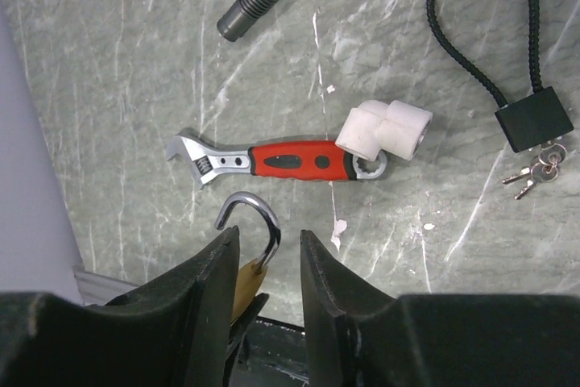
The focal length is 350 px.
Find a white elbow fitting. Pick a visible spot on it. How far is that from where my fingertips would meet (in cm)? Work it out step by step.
Where the fingertips would meet: pixel (268, 236), depth ≈ 14.9 cm
White elbow fitting: pixel (385, 126), depth ≈ 25.1 cm
Ahead = object depth - fingertip depth = 25.1 - 14.9 = 10.2 cm
Right of the fingertips ≈ 8.0 cm
Down from the fingertips ≈ -6.5 cm
Distance = sqrt(ahead^2 + right^2 + down^2) = sqrt(10.2^2 + 8.0^2 + (-6.5)^2) = 14.5 cm
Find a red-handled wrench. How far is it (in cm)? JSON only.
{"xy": [304, 160], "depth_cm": 31.6}
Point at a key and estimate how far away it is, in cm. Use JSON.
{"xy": [553, 152], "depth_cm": 23.2}
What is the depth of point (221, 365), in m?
0.105
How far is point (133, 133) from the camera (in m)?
0.451
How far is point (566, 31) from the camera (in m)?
0.213
